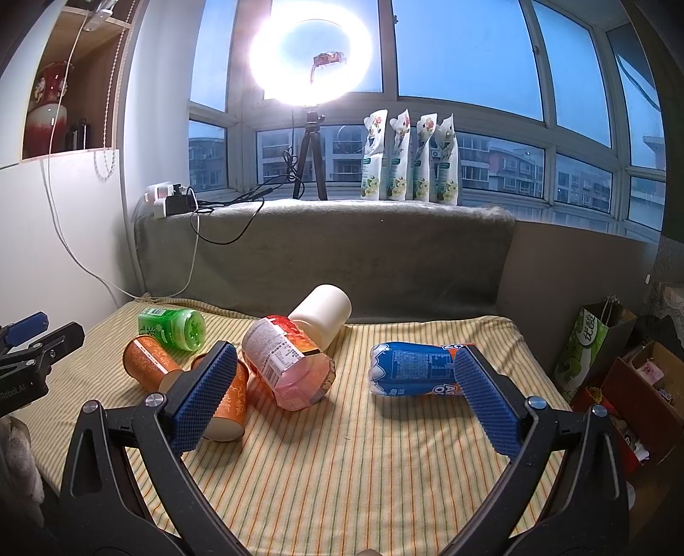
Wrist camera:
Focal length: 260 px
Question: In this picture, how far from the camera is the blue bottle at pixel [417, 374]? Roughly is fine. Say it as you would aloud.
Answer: Twenty-six centimetres

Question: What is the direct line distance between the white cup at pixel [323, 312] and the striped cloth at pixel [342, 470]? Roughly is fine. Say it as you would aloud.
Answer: Twenty-two centimetres

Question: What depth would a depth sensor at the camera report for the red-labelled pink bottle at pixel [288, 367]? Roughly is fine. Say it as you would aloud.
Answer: Twenty-four centimetres

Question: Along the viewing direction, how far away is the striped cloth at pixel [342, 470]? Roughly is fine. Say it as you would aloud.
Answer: Nineteen centimetres

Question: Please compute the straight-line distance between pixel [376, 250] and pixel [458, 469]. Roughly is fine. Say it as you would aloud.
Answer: Thirty-seven centimetres

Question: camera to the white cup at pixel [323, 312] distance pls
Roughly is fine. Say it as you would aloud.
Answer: Thirty-six centimetres

